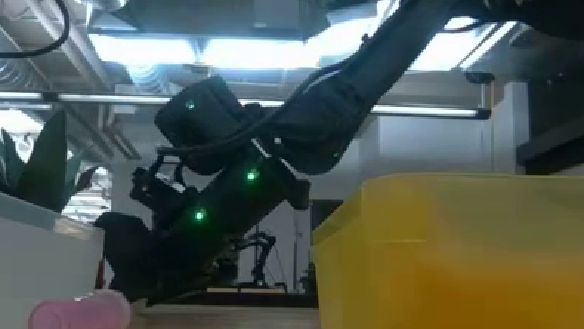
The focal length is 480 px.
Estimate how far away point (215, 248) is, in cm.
43.7
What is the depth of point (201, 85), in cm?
43.6
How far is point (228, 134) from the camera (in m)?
0.42
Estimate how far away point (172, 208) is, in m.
0.44
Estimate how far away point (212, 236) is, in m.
0.43
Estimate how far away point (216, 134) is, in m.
0.42
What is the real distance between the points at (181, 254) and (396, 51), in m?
0.26
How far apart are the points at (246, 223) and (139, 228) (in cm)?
9.3
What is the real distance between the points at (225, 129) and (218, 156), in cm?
2.5
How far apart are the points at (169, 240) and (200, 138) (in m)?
0.10
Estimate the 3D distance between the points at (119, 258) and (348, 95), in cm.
23.3
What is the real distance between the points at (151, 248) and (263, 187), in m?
0.11
